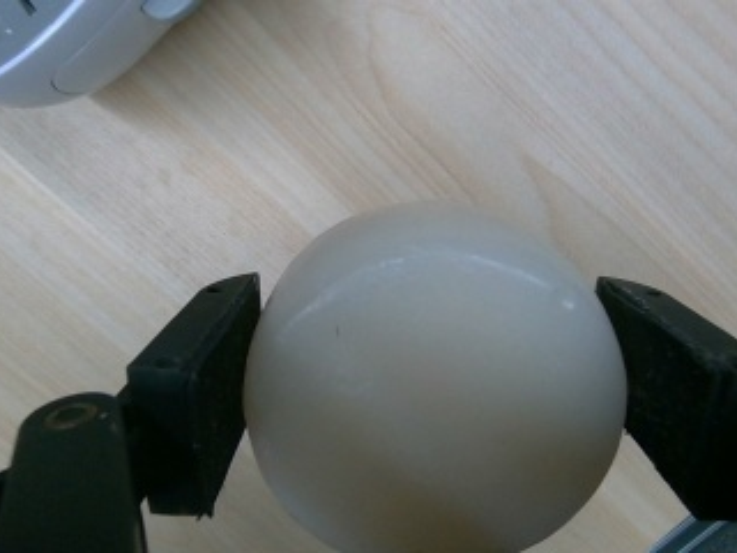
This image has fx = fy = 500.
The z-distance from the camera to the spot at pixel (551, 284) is 2.9 inches.
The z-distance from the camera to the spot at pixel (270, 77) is 6.7 inches.
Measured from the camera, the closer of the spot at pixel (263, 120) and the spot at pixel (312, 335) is the spot at pixel (312, 335).
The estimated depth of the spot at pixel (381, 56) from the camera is 6.6 inches.
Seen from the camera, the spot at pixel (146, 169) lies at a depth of 7.0 inches.
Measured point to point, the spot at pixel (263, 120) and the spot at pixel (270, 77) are 0.6 inches apart.
